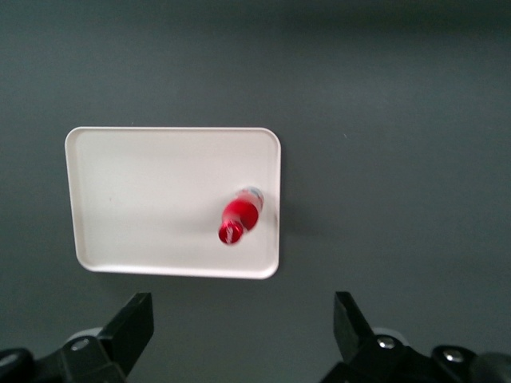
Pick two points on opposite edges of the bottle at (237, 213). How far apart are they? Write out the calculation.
Physical span ~ 4.6 cm
Opposite edges: (228, 205), (253, 226)
Apparent span = sqrt((253 - 228)**2 + (226 - 205)**2) = 33 px
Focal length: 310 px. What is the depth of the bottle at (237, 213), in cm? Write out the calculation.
Depth = focal length * physical span / apparent span = 310 * 4.6 / 33 = 43.2 cm
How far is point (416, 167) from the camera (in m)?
0.517
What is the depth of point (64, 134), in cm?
54.1
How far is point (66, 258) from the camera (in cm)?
58.3
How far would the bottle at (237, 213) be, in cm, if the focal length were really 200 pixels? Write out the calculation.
Depth = focal length * physical span / apparent span = 200 * 4.6 / 33 = 27.9 cm
